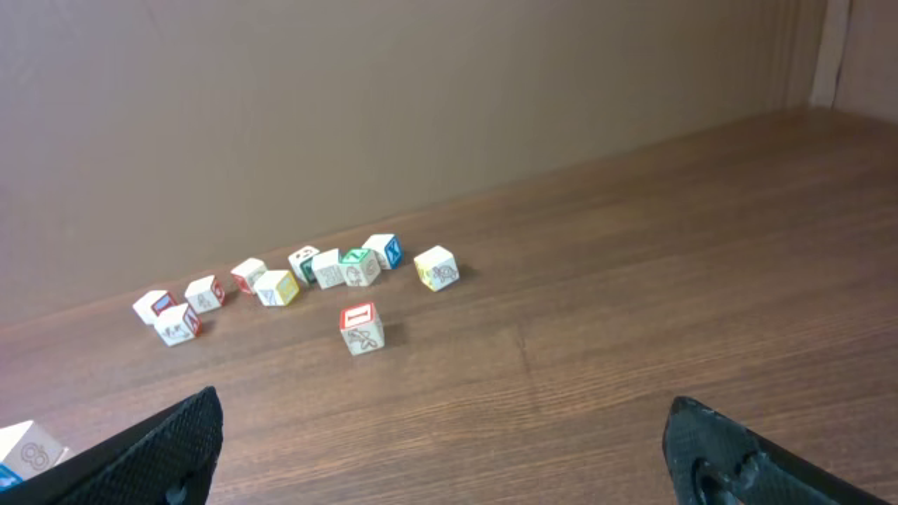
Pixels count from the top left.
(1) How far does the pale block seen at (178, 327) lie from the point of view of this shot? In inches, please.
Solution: 19.0in
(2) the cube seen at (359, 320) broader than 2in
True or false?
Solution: false
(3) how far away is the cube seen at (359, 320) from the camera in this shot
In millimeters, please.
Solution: 389mm
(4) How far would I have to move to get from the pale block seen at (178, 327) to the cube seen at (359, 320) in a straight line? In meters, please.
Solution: 0.233m
